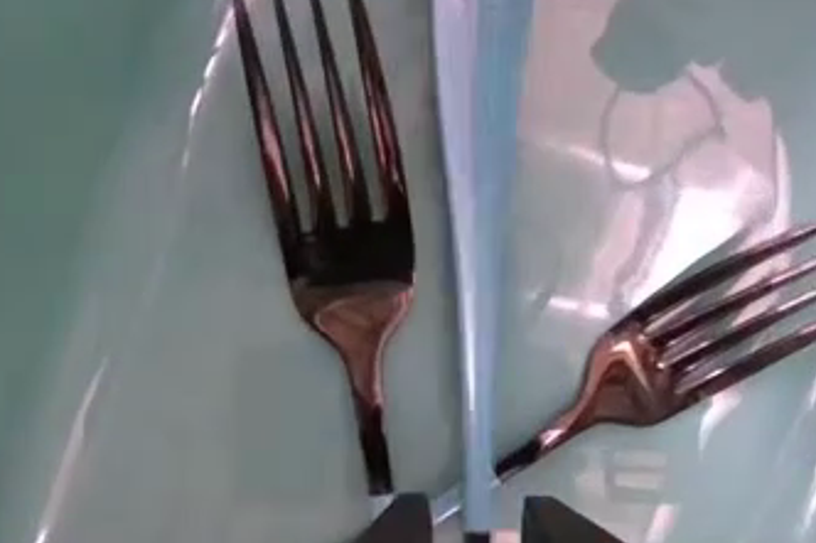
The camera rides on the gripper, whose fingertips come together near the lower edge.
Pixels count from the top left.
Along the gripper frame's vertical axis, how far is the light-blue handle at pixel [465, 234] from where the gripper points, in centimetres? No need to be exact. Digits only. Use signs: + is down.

-3

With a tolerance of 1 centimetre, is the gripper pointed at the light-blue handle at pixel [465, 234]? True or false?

False.

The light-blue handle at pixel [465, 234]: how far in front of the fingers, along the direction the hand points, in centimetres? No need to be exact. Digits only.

5

